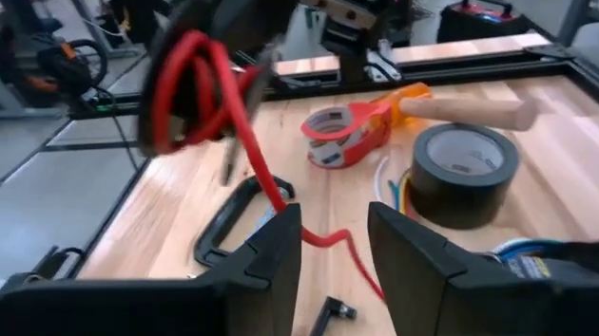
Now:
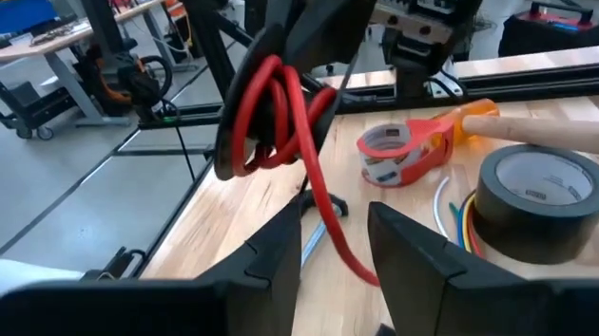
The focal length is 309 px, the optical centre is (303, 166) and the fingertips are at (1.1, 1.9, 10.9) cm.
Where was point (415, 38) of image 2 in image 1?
[342, 22]
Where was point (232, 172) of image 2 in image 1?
[156, 150]
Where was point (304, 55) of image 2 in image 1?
[233, 32]
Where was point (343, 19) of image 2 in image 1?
out of view
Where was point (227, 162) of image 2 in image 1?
[150, 140]
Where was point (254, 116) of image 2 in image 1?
[177, 91]
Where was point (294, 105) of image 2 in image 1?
[221, 80]
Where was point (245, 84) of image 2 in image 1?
[164, 56]
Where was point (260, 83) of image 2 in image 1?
[180, 56]
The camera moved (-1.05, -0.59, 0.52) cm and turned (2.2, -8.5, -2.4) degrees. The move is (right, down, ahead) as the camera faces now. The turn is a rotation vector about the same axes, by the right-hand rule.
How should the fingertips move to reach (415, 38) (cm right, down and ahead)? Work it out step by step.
Same point in image 1: (342, 22)
Lens distortion: small
Corrected for the turn = (342, 22) rotated by (-2.2, 8.5, 2.4) degrees = (395, 35)
Disparity in x = 395 − 415 = -20 px
Pixels from centre = 395 − 303 = 92 px
Depth = (focal length × move right − pixels from centre × move ahead) ÷ disparity = (309 × (-1.05) − 92 × 0.52) ÷ (-20) = (-324.45 − 47.84) ÷ (-20) = -372.29 ÷ (-20) = 18.6 cm
Right of the camera = (x − centre x) × depth ÷ focal length = (415 − 303) × 18.6 ÷ 309 = 6.7 cm
Down from the camera = (y − centre y) × depth ÷ focal length = (38 − 166) × 18.6 ÷ 309 = -7.7 cm
From the fingertips = (right, down, depth) − fingertips = (6.7, -7.7, 18.6) − (1.1, 1.9, 10.9) = (5.6, -9.6, 7.7) cm
Is that point where the fingertips would close? no
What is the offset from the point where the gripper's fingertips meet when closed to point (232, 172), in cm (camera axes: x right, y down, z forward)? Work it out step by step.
Same point in image 1: (156, 150)
Lens distortion: small
Corrected for the turn = (156, 150) rotated by (-2.2, 8.5, 2.4) degrees = (210, 158)
Disparity in x = 210 − 232 = -22 px
Pixels from centre = 210 − 303 = -93 px
Depth = (focal length × move right − pixels from centre × move ahead) ÷ disparity = (309 × (-1.05) − (-93) × 0.52) ÷ (-22) = (-324.45 − (-48.36)) ÷ (-22) = -276.09 ÷ (-22) = 12.5 cm
Right of the camera = (x − centre x) × depth ÷ focal length = (232 − 303) × 12.5 ÷ 309 = -2.9 cm
Down from the camera = (y − centre y) × depth ÷ focal length = (172 − 166) × 12.5 ÷ 309 = 0.2 cm
From the fingertips = (right, down, depth) − fingertips = (-2.9, 0.2, 12.5) − (1.1, 1.9, 10.9) = (-4.0, -1.7, 1.6) cm
Is that point where the fingertips would close? no
